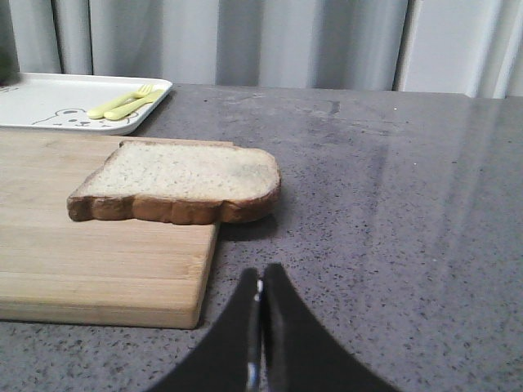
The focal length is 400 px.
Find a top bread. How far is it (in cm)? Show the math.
Position in the image: (181, 184)
Opposite edges: (86, 179), (279, 187)
Size in pixels = sqrt((279 - 86)**2 + (187 - 179)**2) = 193 px
True size ~ 13.8 cm
Depth = focal length * true size / size in pixels = 400 * 13.8 / 193 = 28.6 cm
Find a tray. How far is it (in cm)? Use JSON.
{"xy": [47, 102], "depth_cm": 57.4}
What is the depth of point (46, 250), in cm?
24.0
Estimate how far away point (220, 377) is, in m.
0.064
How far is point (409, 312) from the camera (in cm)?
22.9
